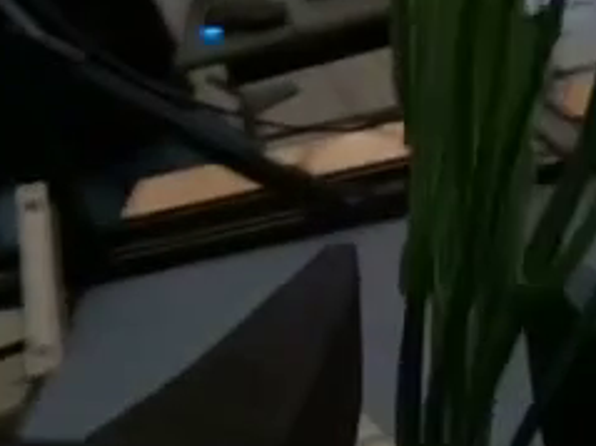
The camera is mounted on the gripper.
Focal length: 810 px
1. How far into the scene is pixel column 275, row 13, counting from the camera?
Pixel column 275, row 13 lies at roughly 1025 mm from the camera.
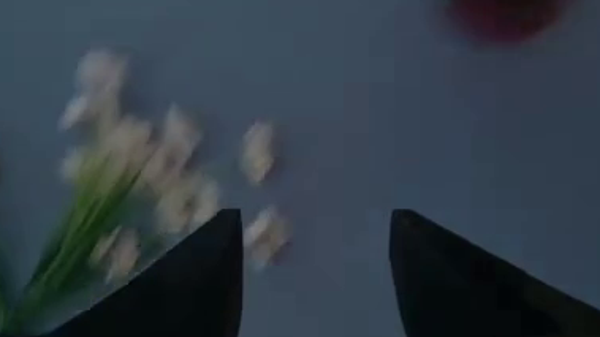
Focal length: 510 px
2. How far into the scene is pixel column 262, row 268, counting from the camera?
Pixel column 262, row 268 lies at roughly 303 mm from the camera.
